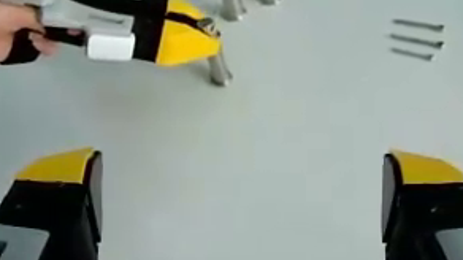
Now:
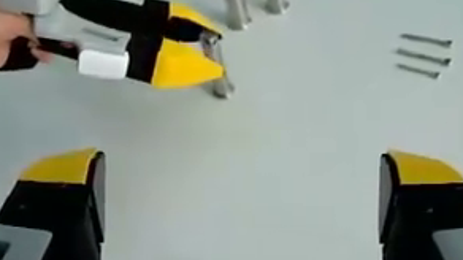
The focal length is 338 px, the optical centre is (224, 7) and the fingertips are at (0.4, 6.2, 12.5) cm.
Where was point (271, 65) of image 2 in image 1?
[267, 54]
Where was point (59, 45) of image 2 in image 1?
[66, 32]
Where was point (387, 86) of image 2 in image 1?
[380, 72]
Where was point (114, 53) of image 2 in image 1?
[121, 35]
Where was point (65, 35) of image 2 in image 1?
[72, 22]
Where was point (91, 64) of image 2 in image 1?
[99, 47]
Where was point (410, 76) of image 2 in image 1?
[403, 59]
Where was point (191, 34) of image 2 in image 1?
[189, 22]
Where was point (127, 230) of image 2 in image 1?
[128, 221]
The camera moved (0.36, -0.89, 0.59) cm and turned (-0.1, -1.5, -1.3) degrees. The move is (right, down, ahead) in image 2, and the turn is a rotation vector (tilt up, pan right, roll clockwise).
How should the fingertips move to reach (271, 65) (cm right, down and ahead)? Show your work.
In image 1: (267, 54)
Lens distortion: too large to triangulate
Estimated depth ≈ 29.8 cm
Right of the camera ≈ 4.3 cm
Down from the camera ≈ 5.2 cm
Offset = (right, down, depth) − fingertips = (4.3, 5.2, 29.8) − (0.4, 6.2, 12.5) = (3.9, -1.0, 17.3) cm
Between the fingers? no
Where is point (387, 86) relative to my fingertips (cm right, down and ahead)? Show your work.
In image 1: (380, 72)
Lens distortion: too large to triangulate
Estimated depth ≈ 24.7 cm
Right of the camera ≈ 13.3 cm
Down from the camera ≈ 6.4 cm
Offset = (right, down, depth) − fingertips = (13.3, 6.4, 24.7) − (0.4, 6.2, 12.5) = (12.9, 0.2, 12.2) cm
Between the fingers? no
